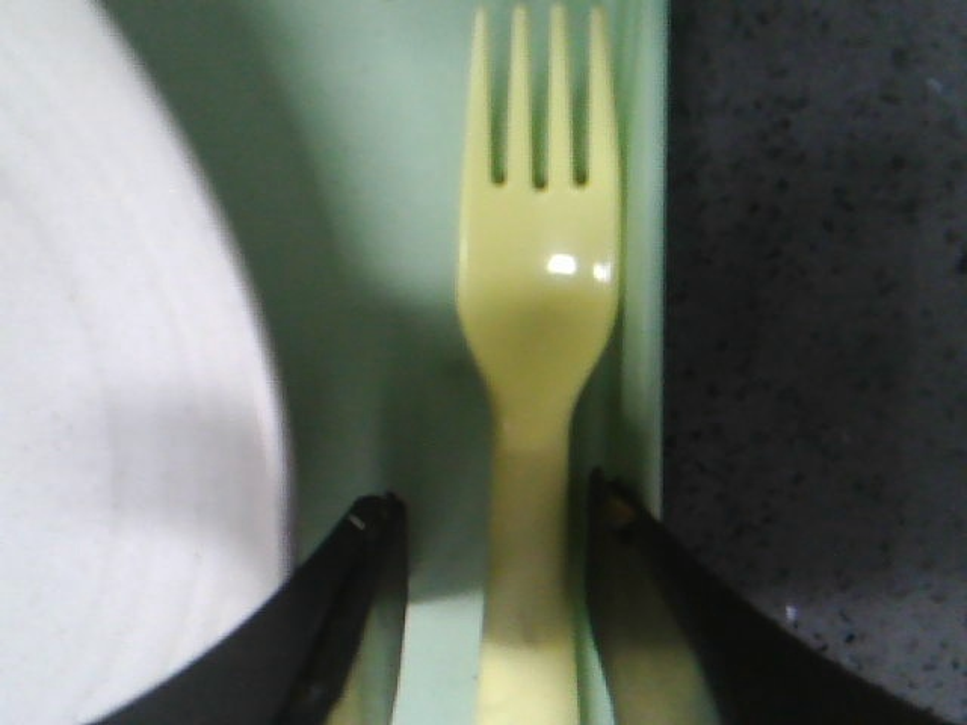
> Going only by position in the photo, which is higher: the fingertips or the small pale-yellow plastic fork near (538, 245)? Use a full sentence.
In the photo, the small pale-yellow plastic fork near (538, 245) appears higher than the fingertips.
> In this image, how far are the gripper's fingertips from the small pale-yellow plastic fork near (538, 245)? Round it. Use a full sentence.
The Euclidean distance from the gripper fingertips to the small pale-yellow plastic fork near (538, 245) is 0.05 m.
